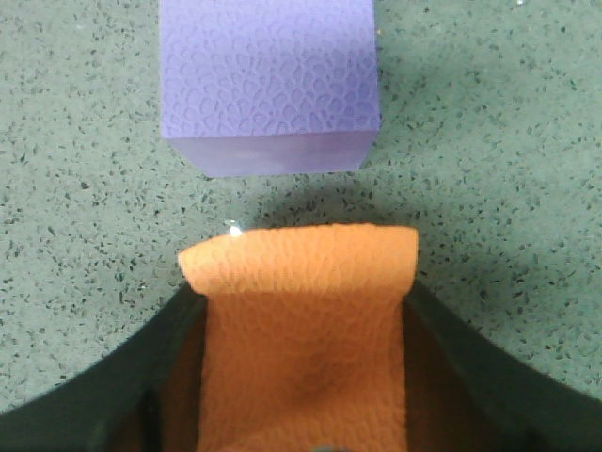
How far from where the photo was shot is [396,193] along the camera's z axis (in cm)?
18.1

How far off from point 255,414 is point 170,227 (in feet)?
0.32

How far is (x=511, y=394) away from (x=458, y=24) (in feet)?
0.53

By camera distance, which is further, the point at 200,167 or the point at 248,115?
the point at 200,167

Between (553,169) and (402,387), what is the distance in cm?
12.2

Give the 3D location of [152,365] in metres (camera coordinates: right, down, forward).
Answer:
(-0.025, 0.027, 0.077)

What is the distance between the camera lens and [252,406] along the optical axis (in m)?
0.10

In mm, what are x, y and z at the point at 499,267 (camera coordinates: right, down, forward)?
(76, 24, 177)

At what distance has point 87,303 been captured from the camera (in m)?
0.18

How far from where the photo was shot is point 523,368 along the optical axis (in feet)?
0.25

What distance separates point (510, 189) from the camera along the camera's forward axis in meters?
0.18

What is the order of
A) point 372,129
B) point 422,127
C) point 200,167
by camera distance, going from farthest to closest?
point 422,127
point 200,167
point 372,129

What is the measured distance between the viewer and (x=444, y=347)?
0.08 m

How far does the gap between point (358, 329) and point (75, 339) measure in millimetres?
127

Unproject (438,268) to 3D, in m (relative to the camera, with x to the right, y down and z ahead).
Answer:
(0.053, 0.024, 0.178)

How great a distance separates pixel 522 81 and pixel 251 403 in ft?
0.52

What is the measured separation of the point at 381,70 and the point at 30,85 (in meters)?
0.14

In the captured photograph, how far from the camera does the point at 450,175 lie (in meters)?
0.18

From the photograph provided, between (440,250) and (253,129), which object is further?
(440,250)

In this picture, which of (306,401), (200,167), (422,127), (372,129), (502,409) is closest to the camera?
(502,409)

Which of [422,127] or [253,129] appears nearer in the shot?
[253,129]

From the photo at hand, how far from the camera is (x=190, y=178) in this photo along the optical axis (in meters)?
0.18

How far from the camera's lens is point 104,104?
0.19 metres
